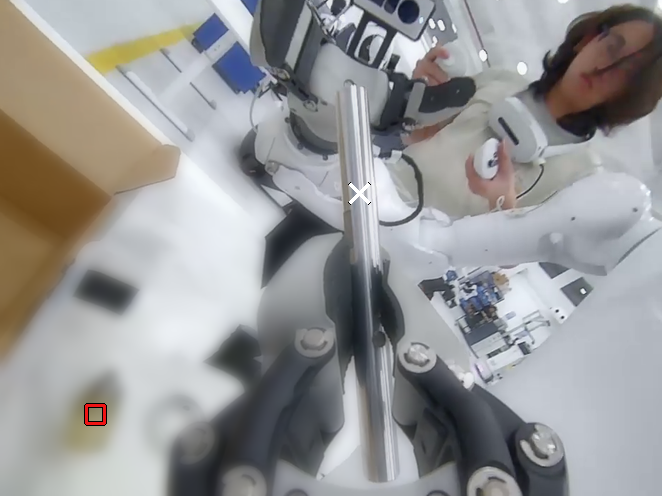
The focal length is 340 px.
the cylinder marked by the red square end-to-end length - 0.056 m
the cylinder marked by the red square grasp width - 0.029 m
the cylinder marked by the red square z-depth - 0.230 m
